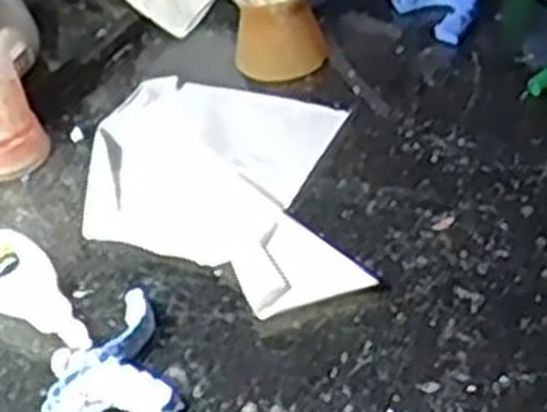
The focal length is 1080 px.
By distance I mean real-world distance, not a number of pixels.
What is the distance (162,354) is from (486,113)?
21.3 centimetres

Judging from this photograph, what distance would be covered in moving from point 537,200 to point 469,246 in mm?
44

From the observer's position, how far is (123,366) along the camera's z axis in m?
0.44

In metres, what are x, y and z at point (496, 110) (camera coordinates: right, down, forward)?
(0.115, -0.050, 0.550)

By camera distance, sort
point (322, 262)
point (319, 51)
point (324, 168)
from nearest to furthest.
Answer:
1. point (322, 262)
2. point (324, 168)
3. point (319, 51)

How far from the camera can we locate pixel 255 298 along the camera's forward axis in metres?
0.47

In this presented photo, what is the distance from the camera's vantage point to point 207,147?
55.4 cm

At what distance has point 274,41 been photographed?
594 millimetres

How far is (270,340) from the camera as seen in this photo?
450mm

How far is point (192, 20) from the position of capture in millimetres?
651

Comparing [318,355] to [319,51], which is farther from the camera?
[319,51]

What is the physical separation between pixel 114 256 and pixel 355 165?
123 mm

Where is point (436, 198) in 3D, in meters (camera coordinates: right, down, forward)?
(0.077, -0.004, 0.503)

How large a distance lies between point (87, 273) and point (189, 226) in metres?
0.05

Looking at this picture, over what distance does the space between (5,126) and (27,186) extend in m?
0.03

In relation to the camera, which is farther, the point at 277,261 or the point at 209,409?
the point at 277,261

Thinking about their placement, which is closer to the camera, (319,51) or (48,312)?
(48,312)

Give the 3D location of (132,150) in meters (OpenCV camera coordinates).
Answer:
(-0.071, -0.028, 0.557)

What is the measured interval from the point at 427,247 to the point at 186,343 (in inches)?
4.48

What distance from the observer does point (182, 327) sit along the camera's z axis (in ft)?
1.52

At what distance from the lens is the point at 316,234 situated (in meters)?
0.49

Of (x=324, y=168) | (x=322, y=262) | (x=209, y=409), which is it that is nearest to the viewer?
(x=209, y=409)

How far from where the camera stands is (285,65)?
0.60m
